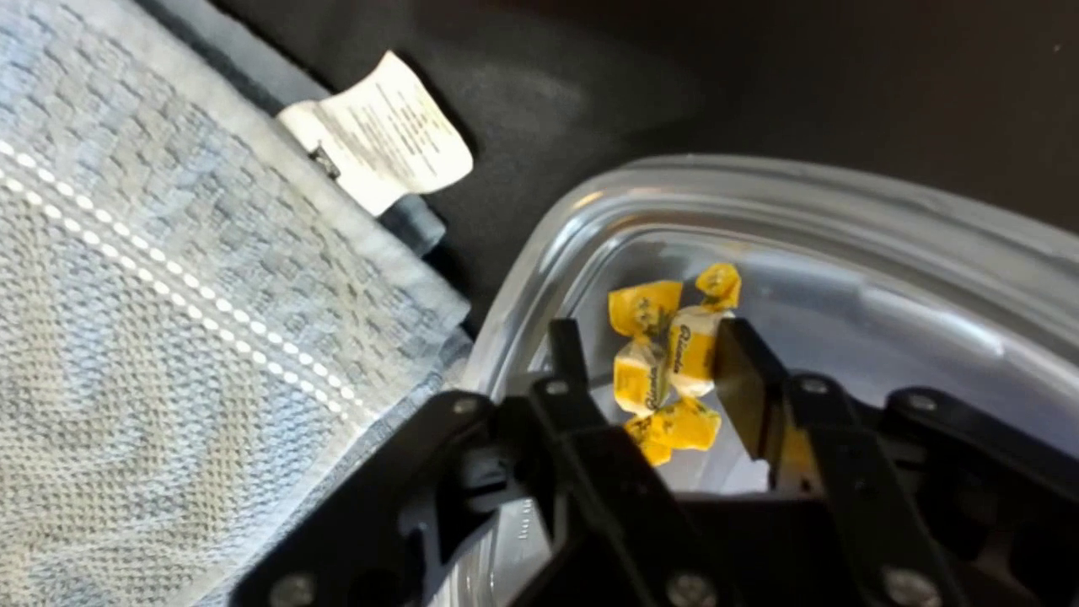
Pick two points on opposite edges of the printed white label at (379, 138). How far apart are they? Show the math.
Actual size: about 3.1 cm
Opposite edges: (336, 170), (433, 99)
Size in pixels = sqrt((433 - 336)^2 + (170 - 99)^2) = 120 px
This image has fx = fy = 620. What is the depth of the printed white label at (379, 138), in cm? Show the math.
Depth = focal length * actual size / size in pixels = 620 * 3.1 / 120 = 16.0 cm
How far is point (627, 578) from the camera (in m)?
0.073
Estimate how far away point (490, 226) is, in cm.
18.2
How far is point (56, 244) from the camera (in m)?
0.174
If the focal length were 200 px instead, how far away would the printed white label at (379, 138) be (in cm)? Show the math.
Depth = focal length * actual size / size in pixels = 200 * 3.1 / 120 = 5.2 cm
